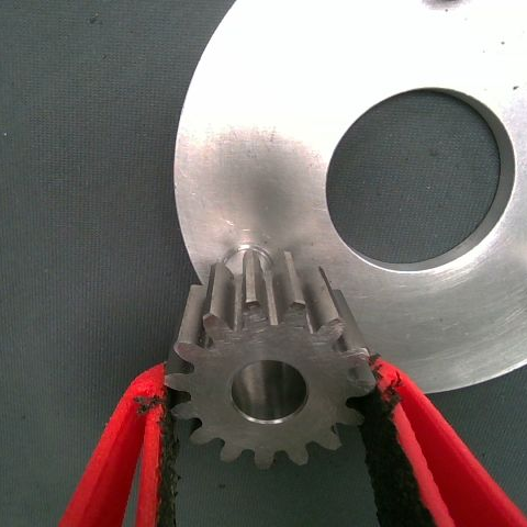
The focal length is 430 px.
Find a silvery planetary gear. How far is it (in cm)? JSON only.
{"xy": [267, 384], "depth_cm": 8.9}
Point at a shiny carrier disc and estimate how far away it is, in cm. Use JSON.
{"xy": [257, 144], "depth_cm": 11.5}
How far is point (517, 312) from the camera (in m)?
0.125
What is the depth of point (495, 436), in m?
0.148
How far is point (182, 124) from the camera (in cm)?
11.5
